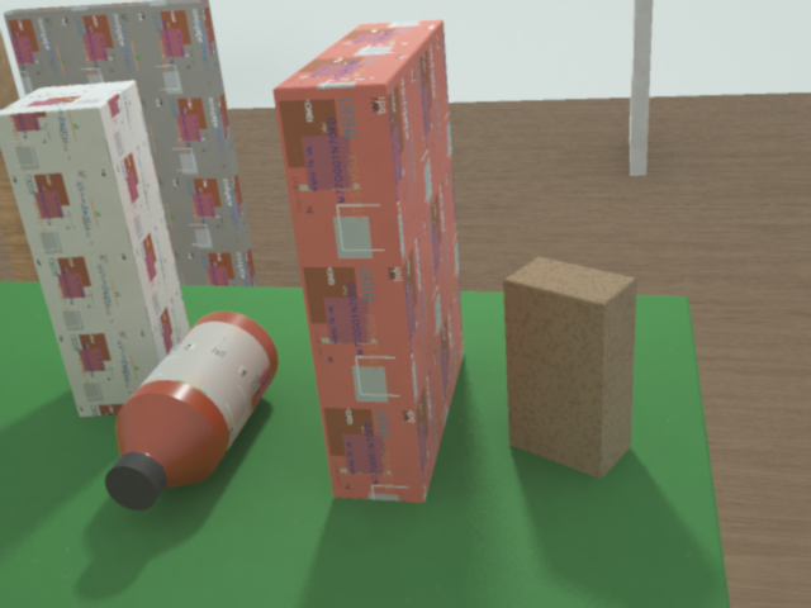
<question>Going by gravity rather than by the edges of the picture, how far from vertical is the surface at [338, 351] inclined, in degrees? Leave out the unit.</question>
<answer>0</answer>
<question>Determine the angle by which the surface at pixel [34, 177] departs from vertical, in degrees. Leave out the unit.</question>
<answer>0</answer>
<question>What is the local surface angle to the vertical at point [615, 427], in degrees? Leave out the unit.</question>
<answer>0</answer>
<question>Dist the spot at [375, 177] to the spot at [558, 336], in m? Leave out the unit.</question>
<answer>0.14</answer>
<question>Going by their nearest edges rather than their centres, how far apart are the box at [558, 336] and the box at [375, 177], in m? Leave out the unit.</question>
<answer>0.04</answer>
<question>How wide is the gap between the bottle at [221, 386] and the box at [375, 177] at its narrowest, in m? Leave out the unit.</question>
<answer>0.06</answer>
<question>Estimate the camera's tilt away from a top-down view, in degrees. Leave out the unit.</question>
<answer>64</answer>
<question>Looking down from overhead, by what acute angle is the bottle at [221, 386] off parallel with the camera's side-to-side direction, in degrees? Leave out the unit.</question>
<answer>78</answer>
